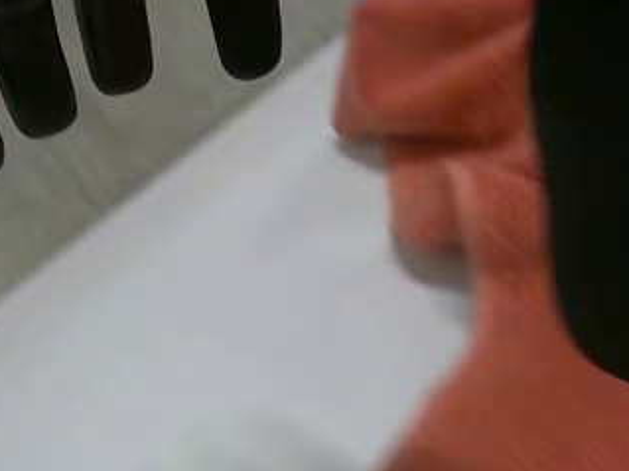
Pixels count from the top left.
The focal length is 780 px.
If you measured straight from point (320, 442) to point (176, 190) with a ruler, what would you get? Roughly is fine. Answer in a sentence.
The vector from point (320, 442) to point (176, 190) has a length of 424 millimetres.
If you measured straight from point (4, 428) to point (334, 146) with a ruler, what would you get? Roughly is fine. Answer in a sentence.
The vector from point (4, 428) to point (334, 146) has a length of 300 millimetres.
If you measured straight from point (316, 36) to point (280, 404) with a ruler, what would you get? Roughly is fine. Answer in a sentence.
The vector from point (316, 36) to point (280, 404) has a length of 604 millimetres.
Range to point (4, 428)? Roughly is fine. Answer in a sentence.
Point (4, 428) is at a depth of 457 millimetres.
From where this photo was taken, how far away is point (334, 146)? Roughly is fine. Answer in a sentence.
The camera depth at point (334, 146) is 576 millimetres.
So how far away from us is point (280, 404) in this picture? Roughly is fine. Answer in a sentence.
The depth of point (280, 404) is 343 millimetres.
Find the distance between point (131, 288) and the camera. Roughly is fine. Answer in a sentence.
The camera depth at point (131, 288) is 544 millimetres.
